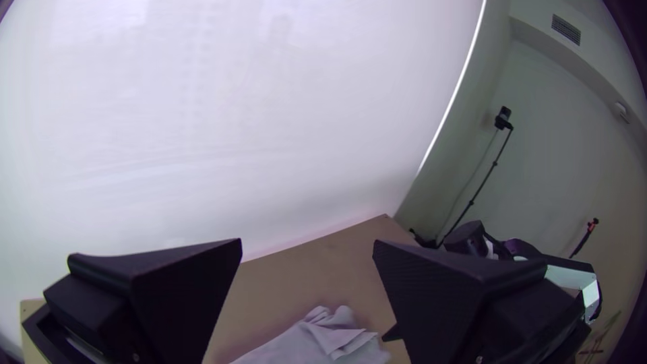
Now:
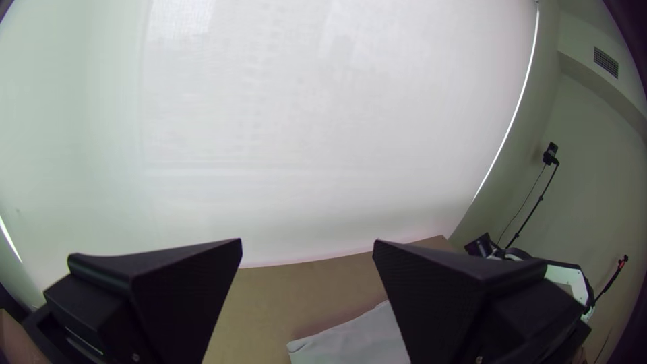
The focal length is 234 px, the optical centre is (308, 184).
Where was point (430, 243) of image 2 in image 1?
[372, 226]
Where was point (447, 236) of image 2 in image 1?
[391, 215]
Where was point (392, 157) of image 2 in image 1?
[305, 134]
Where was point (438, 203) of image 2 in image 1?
[376, 181]
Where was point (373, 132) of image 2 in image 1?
[271, 105]
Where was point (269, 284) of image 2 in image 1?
hidden
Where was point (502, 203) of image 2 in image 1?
[451, 172]
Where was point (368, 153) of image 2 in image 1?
[269, 133]
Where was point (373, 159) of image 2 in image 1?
[278, 139]
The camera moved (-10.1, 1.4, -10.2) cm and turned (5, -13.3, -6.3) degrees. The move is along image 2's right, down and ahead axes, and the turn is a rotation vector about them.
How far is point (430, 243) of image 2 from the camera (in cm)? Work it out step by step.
In image 1: (372, 226)
Lens distortion: too large to triangulate
Depth ≈ 78.1 cm
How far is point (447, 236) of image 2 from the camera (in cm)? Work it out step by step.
In image 1: (391, 215)
Lens distortion: too large to triangulate
Depth ≈ 102.1 cm
